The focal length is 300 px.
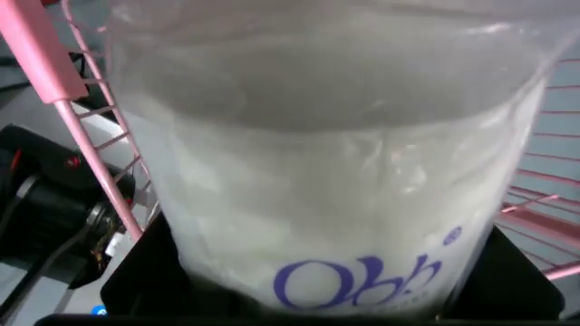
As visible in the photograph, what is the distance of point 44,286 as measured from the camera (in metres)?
0.78

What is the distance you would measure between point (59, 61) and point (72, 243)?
0.69 m

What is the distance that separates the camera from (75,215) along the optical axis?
2.208 ft

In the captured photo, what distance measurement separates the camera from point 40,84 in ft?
0.53

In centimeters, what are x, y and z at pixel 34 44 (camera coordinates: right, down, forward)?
(-13.3, -6.3, 15.7)

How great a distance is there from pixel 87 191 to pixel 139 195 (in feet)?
0.36

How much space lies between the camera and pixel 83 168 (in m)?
0.64

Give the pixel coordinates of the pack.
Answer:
[335, 181]

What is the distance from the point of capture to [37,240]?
0.67m

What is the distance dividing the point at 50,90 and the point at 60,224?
662 mm

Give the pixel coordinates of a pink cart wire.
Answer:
(54, 73)

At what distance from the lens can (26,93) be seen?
0.58m

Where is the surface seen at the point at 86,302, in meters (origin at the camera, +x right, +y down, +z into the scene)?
(-0.464, 0.323, 0.692)

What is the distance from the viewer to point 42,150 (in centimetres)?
61.1

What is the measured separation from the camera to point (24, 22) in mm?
155
